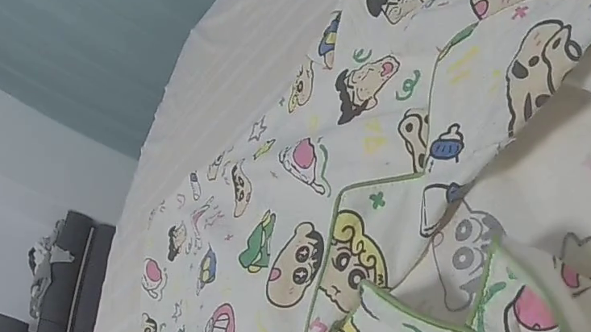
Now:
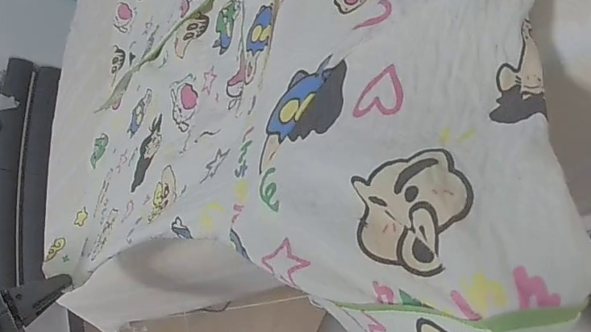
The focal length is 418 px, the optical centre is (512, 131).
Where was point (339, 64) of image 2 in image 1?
moved
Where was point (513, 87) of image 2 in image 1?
moved
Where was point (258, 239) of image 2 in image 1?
moved
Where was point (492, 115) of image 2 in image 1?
moved
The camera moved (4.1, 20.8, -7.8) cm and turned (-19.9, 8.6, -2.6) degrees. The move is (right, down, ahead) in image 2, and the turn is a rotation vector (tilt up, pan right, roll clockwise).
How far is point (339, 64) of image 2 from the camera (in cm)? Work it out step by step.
Match in image 1: it moved, so can't triangulate
Estimated depth ≈ 15.9 cm
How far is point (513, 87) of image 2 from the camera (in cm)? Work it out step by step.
Match in image 1: it moved, so can't triangulate
Estimated depth ≈ 12.2 cm
